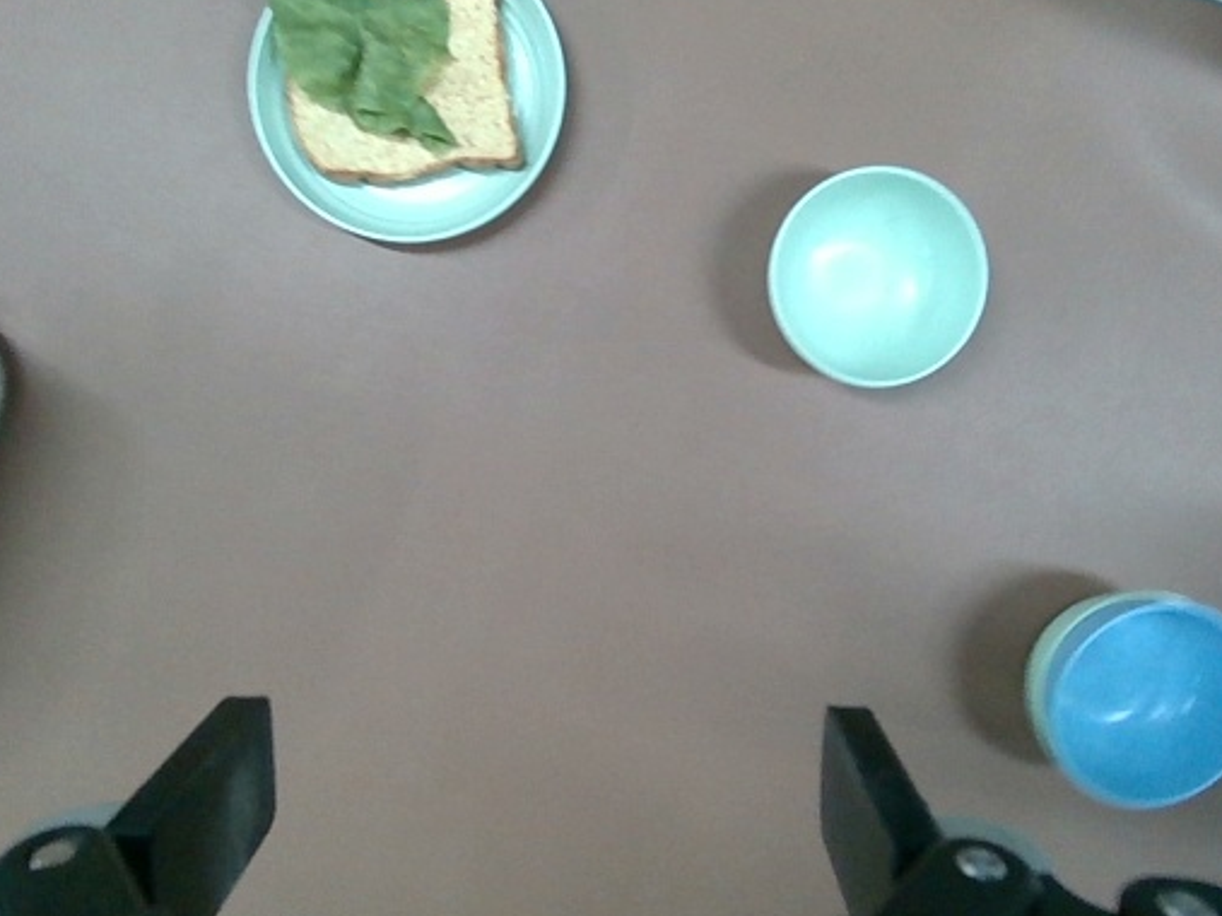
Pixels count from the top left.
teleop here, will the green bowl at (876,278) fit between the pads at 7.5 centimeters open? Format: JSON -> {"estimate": false}
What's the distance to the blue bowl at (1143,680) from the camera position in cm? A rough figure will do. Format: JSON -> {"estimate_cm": 60}
